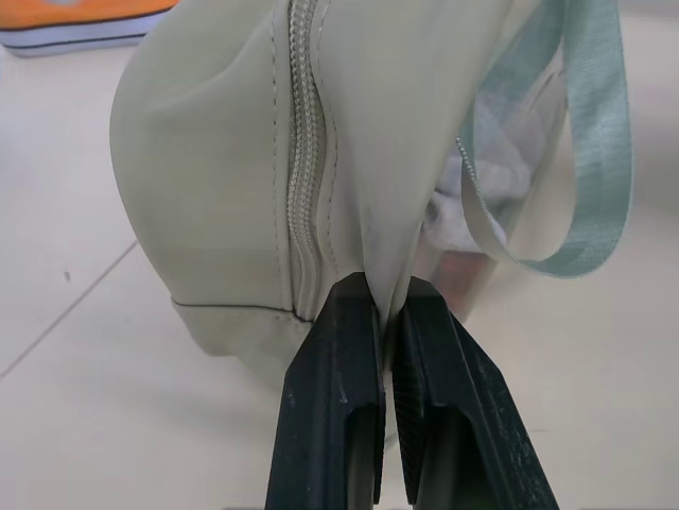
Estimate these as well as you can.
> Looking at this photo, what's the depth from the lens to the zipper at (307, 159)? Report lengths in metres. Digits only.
0.097
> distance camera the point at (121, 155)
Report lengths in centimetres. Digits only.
11.2
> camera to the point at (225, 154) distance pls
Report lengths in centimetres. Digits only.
10.3
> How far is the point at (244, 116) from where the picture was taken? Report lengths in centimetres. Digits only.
9.7
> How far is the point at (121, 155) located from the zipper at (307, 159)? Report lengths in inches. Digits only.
2.1
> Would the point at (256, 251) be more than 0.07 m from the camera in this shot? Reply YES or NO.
YES
